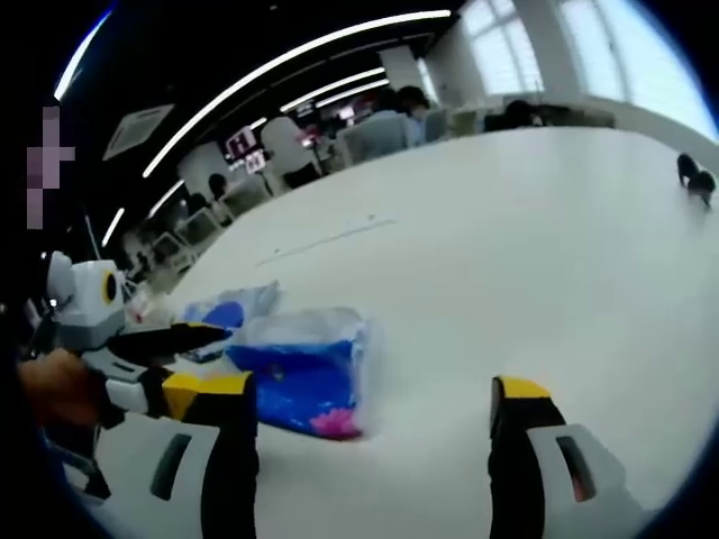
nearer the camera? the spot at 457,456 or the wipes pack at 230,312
spot at 457,456

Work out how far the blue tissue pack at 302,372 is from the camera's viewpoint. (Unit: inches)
7.0

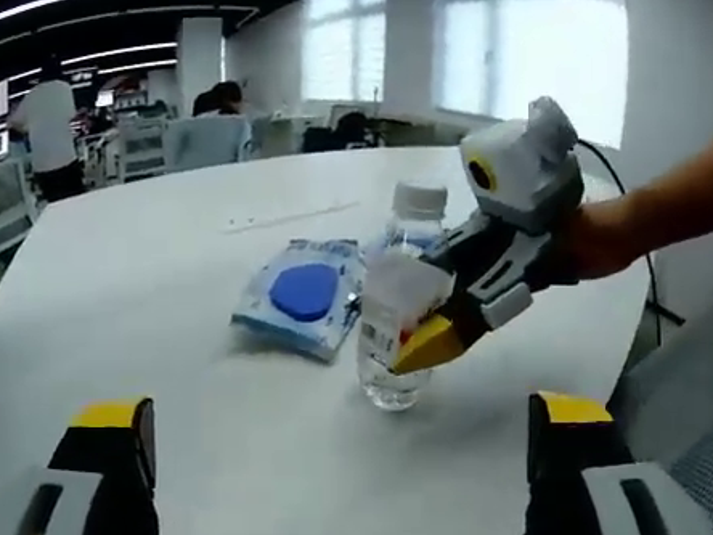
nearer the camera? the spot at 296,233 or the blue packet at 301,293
blue packet at 301,293

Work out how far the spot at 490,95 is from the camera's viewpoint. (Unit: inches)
91.1

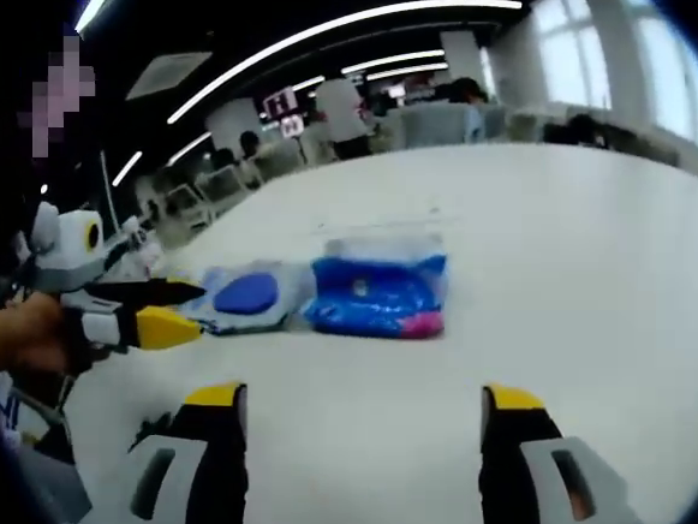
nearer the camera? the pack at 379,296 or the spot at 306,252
pack at 379,296

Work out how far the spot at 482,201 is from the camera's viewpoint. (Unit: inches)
14.8

